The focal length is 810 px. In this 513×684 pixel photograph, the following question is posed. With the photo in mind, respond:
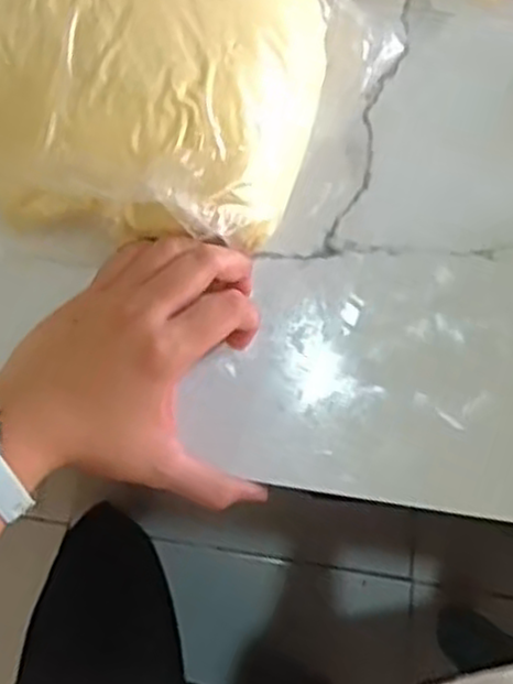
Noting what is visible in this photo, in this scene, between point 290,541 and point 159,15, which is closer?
point 159,15

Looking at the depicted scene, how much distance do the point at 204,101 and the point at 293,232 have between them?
87 mm

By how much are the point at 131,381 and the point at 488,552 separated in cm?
96.0

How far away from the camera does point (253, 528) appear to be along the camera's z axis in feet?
3.894

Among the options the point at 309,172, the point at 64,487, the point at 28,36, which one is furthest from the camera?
the point at 64,487

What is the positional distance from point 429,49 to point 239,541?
87.0cm

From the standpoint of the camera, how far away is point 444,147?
17.01 inches

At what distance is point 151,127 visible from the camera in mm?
357

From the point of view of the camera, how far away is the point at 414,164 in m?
0.430

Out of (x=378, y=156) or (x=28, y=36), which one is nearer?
(x=28, y=36)

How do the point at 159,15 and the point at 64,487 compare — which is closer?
the point at 159,15

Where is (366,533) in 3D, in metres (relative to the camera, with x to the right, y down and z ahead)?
(0.146, 0.258, 1.202)

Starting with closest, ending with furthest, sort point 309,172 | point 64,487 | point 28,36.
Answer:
point 28,36 < point 309,172 < point 64,487

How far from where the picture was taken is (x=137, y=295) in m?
0.363

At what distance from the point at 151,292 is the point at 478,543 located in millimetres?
956

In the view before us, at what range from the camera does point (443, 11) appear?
43.8 cm

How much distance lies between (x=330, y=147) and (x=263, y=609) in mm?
883

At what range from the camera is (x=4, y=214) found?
15.12 inches

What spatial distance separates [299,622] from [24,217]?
36.31 inches

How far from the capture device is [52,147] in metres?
0.357

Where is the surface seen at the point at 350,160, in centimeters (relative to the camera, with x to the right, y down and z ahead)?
(4.9, -9.6, 42.3)

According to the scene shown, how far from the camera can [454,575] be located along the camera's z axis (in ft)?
3.970

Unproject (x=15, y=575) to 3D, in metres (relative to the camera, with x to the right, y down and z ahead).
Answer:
(-0.329, 0.312, 1.125)
